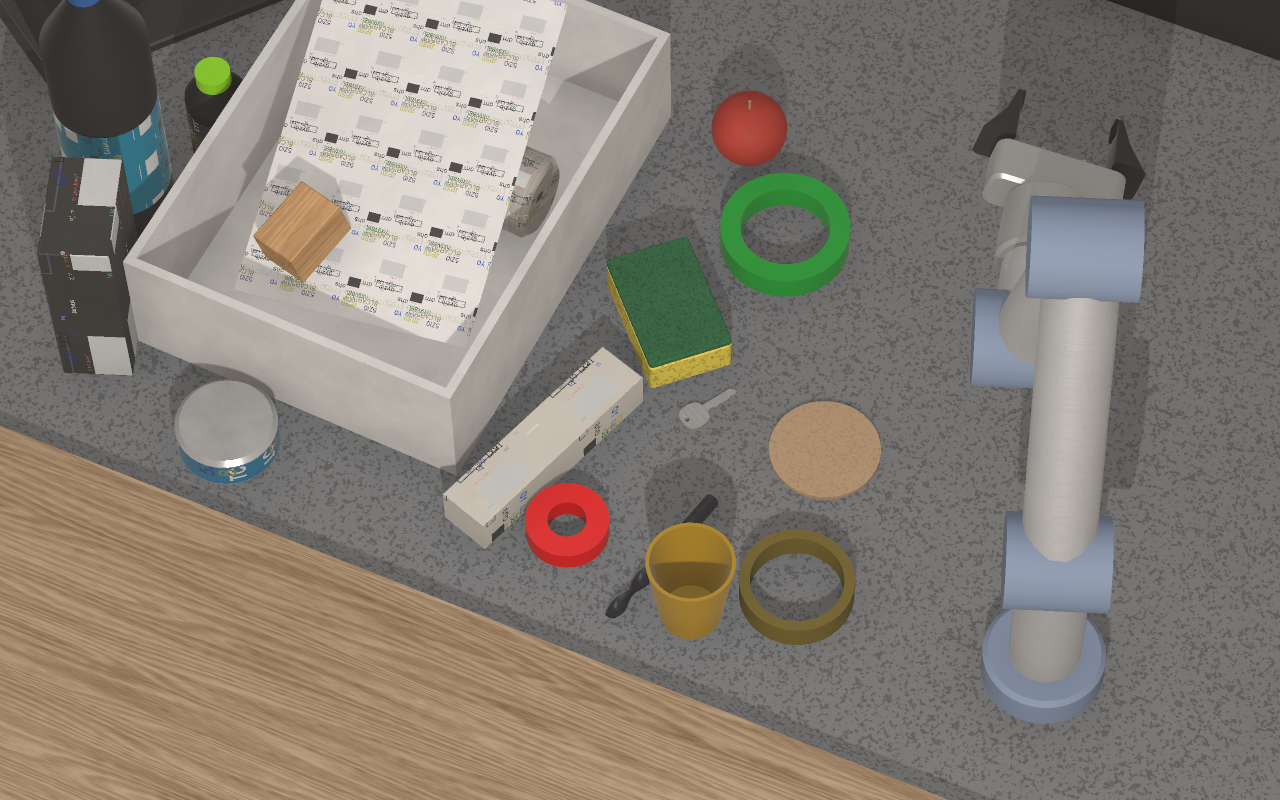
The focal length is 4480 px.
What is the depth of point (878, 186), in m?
3.821
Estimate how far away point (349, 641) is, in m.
4.469
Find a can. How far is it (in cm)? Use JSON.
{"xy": [227, 431], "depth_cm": 365.8}
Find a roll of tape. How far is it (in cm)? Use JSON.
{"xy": [802, 546], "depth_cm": 362.3}
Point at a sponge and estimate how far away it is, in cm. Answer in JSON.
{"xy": [669, 312], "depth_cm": 371.1}
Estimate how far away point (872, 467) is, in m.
3.670
